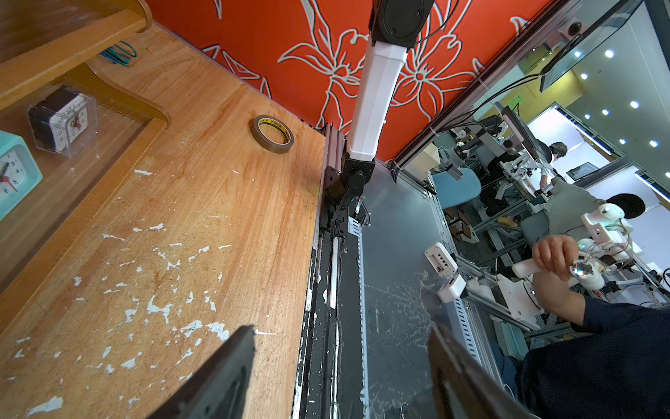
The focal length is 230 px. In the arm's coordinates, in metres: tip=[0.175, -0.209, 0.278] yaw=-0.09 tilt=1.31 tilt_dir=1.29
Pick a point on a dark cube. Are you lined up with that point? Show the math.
Dark cube: pixel (61, 121)
Where the gripper would land if lowered straight down: (199, 406)
Gap right in the image ≈ -0.238 m
Gap up in the image ≈ 0.209 m
Image right, in the arm's axes = (cos(yaw), sin(yaw)) = (cos(-0.09), sin(-0.09)) = (0.996, -0.090)
Image up, in the arm's axes = (-sin(yaw), cos(yaw)) = (0.090, 0.996)
Move = gap right × image right + gap up × image up = -0.238 × (0.996, -0.090) + 0.209 × (0.090, 0.996) = (-0.218, 0.230) m
Goal = tip + move = (0.175, -0.209) + (-0.218, 0.230) = (-0.043, 0.021) m
Length of the move = √((-0.218)² + 0.230²) = 0.317 m
Lined up (within 0.02 m)? 0.317 ≥ 0.02, so no
